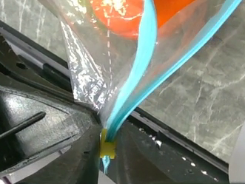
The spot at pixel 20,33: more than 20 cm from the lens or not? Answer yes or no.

Yes

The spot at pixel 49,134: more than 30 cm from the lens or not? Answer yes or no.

No

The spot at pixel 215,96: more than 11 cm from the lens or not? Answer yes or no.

Yes

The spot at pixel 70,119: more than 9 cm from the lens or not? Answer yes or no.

Yes

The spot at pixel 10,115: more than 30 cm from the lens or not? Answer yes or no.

No

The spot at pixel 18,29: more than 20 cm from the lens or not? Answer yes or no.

Yes

